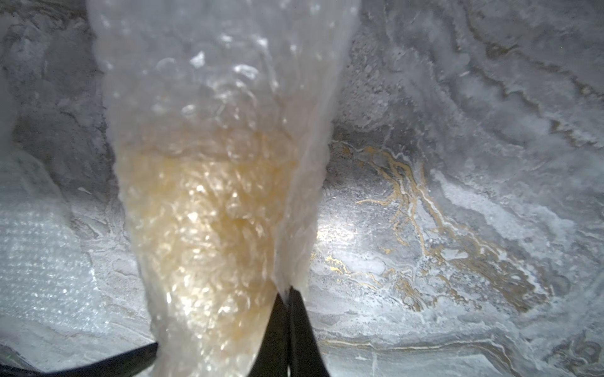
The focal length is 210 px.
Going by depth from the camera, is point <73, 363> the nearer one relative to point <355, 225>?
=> No.
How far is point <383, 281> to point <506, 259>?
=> 8.0 centimeters.
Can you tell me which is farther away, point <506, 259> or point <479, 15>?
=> Point <506, 259>.
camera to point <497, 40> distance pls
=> 11.4 centimeters.
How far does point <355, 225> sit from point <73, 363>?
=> 37.4 centimeters.
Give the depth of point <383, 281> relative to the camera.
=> 16.0 centimeters.
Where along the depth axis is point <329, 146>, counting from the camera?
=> 14.2 centimeters.
